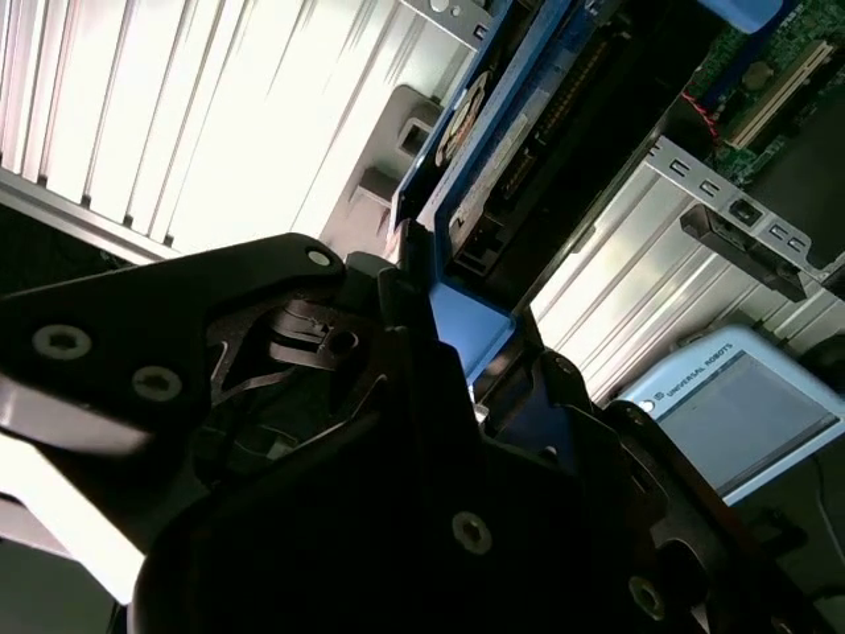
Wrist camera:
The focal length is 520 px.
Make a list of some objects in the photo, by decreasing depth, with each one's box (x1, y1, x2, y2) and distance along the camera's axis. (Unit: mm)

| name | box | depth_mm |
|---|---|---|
| gray plastic part | [320, 86, 441, 258] | 481 |
| green circuit board | [688, 0, 845, 186] | 373 |
| perforated metal bracket | [646, 136, 845, 283] | 283 |

